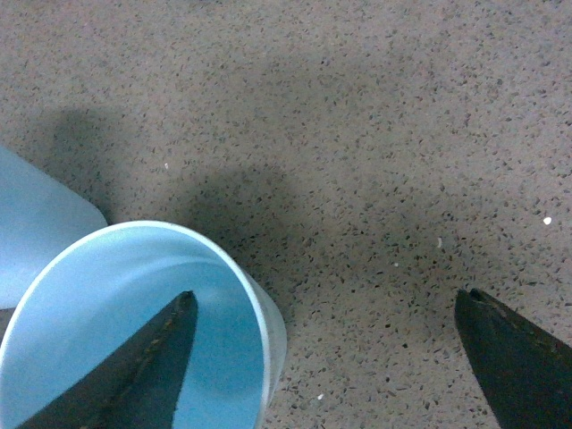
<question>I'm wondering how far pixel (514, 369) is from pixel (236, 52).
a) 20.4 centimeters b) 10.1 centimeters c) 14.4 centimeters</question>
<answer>a</answer>
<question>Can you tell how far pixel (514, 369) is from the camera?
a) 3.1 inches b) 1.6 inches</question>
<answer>a</answer>
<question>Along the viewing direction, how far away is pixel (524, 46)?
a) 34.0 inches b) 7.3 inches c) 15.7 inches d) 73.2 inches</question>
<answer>b</answer>
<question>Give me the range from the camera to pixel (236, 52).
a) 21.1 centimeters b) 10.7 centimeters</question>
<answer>a</answer>
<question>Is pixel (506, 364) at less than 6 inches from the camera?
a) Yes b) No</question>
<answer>a</answer>
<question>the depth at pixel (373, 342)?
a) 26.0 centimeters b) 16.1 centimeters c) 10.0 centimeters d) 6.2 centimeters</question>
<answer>b</answer>
